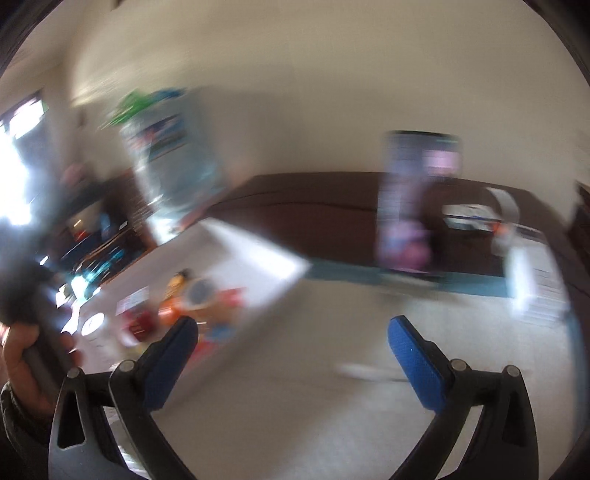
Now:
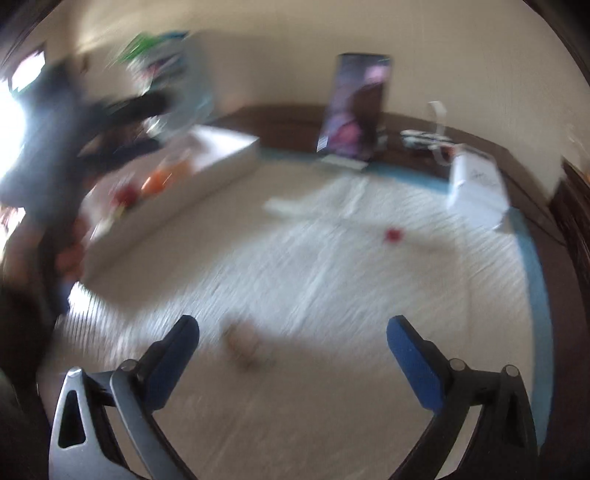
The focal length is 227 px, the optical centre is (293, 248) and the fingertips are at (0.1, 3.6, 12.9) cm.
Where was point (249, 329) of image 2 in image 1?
out of view
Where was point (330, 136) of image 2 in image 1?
[392, 249]
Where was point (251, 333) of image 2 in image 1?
out of view
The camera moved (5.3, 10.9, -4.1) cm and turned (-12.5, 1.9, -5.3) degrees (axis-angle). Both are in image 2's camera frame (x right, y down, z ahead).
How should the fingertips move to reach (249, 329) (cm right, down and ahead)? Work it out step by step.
Same point in image 1: out of view, so can't triangulate
Depth by eye ≈ 13.0 cm
Right of the camera ≈ -2.7 cm
Down from the camera ≈ 4.9 cm
Offset = (right, down, depth) - fingertips = (-2.7, 4.9, 13.0) - (0.1, 3.6, 12.9) = (-2.8, 1.3, 0.1) cm
Would the fingertips close on that exact spot? maybe
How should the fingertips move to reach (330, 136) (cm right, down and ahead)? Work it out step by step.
Same point in image 1: (392, 249)
Lens distortion: too large to triangulate
Depth by eye ≈ 27.3 cm
Right of the camera ≈ 5.0 cm
Down from the camera ≈ -14.9 cm
Offset = (right, down, depth) - fingertips = (5.0, -14.9, 27.3) - (0.1, 3.6, 12.9) = (4.9, -18.5, 14.4) cm
Would the fingertips close on that exact spot? no
